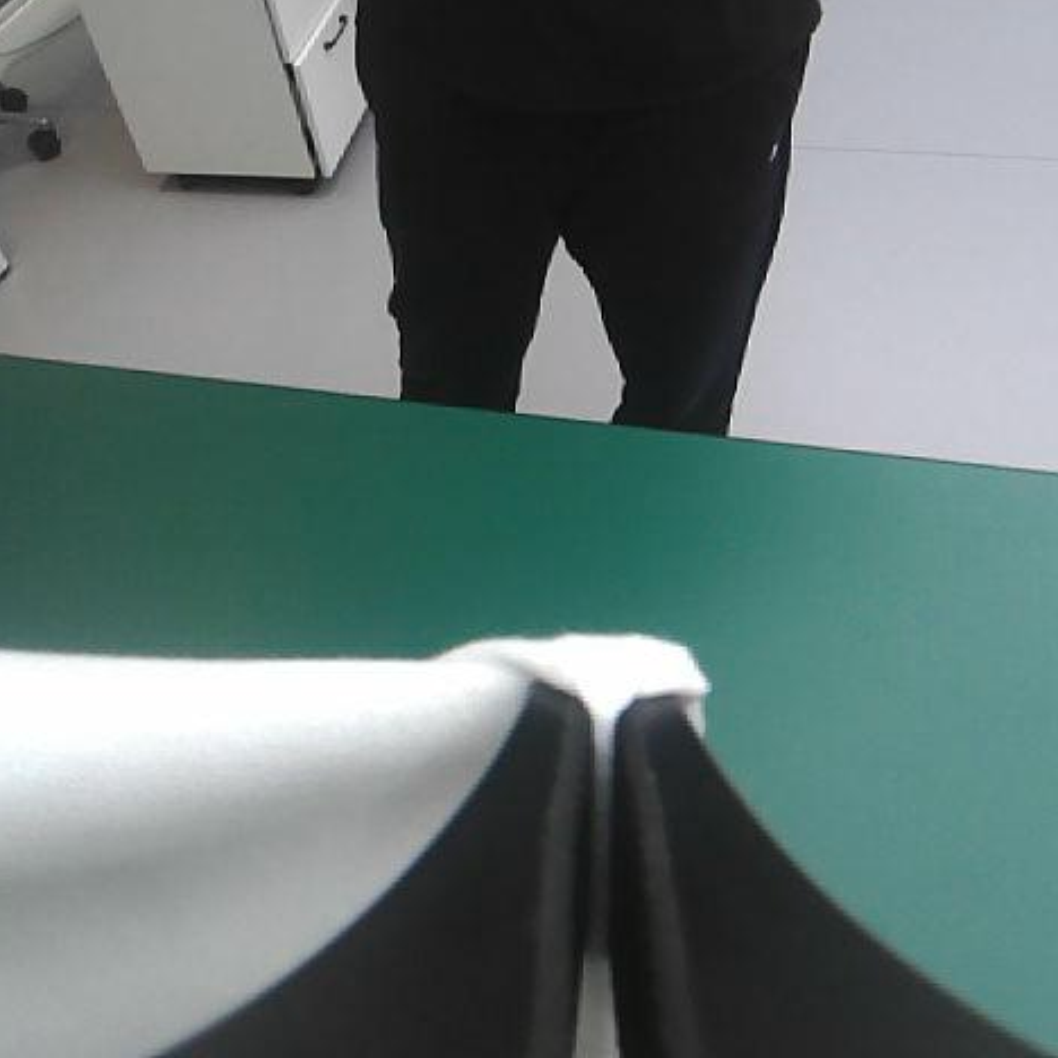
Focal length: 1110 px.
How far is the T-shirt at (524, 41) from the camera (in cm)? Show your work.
Actual size ≈ 31.9 cm
Opposite edges: (367, 41), (805, 41)
Size in pixels = 805 − 367 = 438 px
Depth = focal length × actual size / size in pixels = 1110 × 31.9 / 438 = 80.8 cm
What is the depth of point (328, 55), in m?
2.17
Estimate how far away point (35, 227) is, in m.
2.24
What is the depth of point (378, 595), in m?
0.65
